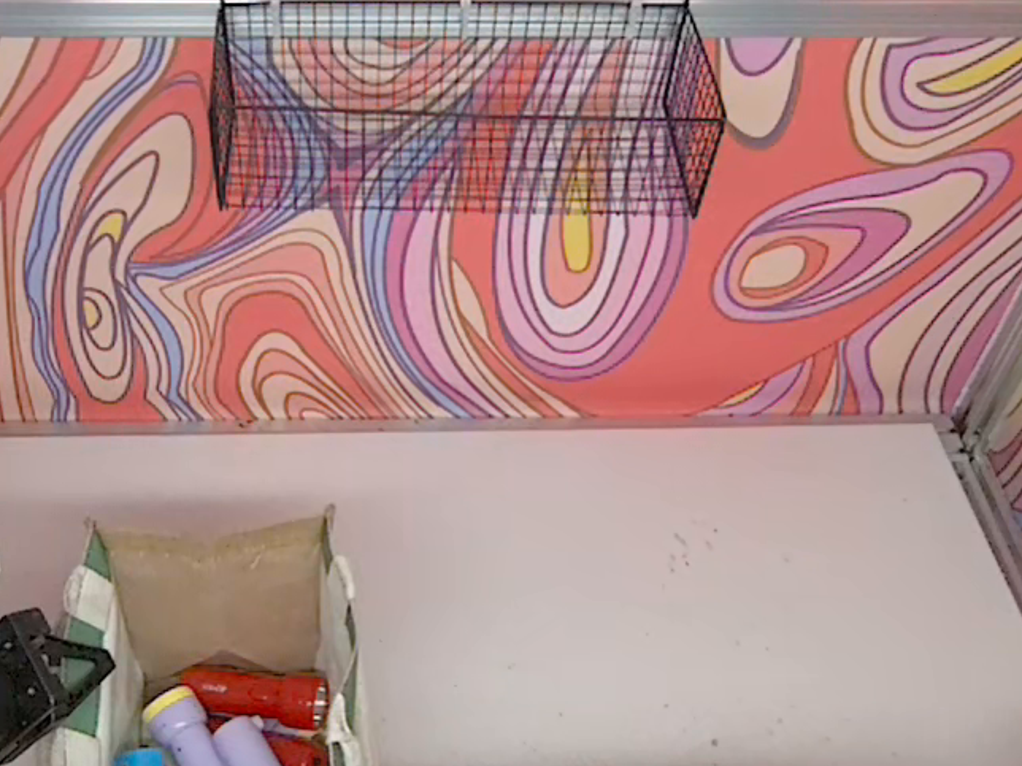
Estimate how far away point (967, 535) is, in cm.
115.1
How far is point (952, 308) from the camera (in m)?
1.161
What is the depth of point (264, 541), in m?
0.846
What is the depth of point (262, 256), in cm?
110.6
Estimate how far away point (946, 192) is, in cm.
105.2
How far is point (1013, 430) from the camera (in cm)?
121.3
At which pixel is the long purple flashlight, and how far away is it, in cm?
(237, 757), 88.6 cm
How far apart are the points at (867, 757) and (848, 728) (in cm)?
2.9
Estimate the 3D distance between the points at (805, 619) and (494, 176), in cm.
50.0
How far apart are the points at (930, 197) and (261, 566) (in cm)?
70.0
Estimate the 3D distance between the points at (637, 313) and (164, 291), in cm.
47.0
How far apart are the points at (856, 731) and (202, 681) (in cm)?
56.0
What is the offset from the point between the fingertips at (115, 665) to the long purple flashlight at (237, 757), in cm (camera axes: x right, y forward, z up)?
7.3, 9.1, -8.0
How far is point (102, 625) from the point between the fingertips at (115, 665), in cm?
3.6
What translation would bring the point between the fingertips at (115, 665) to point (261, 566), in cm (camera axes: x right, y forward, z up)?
9.3, 6.6, 6.6
